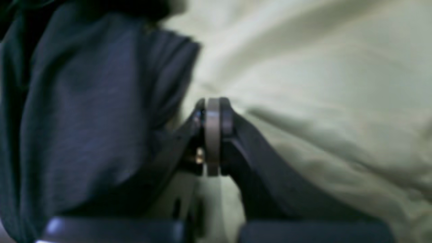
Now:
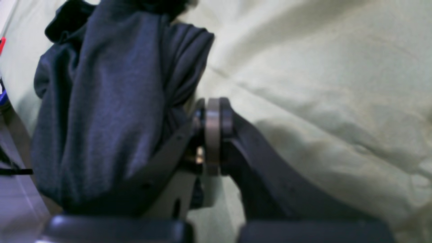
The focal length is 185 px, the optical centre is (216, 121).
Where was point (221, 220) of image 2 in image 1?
out of view
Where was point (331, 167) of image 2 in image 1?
[330, 185]
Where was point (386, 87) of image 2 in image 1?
[380, 104]
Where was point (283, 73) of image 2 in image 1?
[278, 89]
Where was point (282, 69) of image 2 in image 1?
[277, 84]
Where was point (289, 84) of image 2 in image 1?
[284, 101]
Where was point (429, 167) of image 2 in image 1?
[421, 182]
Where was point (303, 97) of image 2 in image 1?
[299, 114]
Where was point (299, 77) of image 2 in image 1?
[295, 93]
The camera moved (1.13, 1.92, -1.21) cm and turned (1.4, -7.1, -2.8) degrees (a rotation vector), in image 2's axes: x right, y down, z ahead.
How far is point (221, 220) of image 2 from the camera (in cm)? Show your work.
Match in image 1: out of view, so can't triangulate
Estimated depth ≈ 14.8 cm
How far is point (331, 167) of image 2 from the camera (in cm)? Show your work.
Match in image 1: (330, 185)
Lens distortion: small
Corrected for the turn = (330, 185) rotated by (-1.4, 7.1, 2.8) degrees = (362, 203)
Disparity in y = 203 − 167 = 36 px
Pixels from centre = 203 − 121 = 82 px
Depth = (focal length × move down − pixels from centre × move ahead) / disparity = (185 × 1.92 − 82 × (-1.21)) / 36 = (355.2 − (-99.22)) / 36 = 454.42 / 36 = 12.6 cm
